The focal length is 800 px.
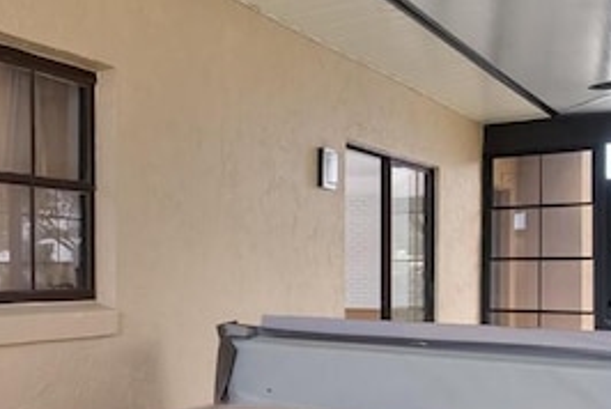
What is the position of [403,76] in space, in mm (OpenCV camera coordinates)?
(521, -710, 4822)

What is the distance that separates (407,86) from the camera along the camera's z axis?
5046 millimetres

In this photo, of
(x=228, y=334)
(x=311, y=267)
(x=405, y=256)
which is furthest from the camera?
(x=405, y=256)

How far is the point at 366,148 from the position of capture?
458cm

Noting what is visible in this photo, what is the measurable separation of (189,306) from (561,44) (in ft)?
8.02

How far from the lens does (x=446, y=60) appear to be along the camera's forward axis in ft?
14.9

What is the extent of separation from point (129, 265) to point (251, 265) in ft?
2.67

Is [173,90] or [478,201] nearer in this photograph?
[173,90]

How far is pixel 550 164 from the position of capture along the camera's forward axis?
6.73 metres

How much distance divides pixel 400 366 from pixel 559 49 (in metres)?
2.57

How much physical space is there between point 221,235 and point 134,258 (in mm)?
547

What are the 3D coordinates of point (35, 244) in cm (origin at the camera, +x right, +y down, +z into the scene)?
(-83, 12, 239)

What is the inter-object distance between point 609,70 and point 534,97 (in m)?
0.79

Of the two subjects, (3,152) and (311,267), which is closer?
(3,152)

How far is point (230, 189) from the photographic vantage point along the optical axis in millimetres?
3218

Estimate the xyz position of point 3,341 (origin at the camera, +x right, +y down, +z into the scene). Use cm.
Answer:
(-81, 37, 204)

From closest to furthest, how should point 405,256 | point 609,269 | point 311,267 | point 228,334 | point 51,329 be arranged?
point 51,329
point 228,334
point 311,267
point 405,256
point 609,269

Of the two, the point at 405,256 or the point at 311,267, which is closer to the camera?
the point at 311,267

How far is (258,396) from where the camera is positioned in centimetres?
254

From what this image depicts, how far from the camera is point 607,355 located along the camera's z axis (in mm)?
2233

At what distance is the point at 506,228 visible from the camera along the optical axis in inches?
266

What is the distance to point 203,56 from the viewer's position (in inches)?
122

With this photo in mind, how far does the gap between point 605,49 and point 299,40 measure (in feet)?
5.30
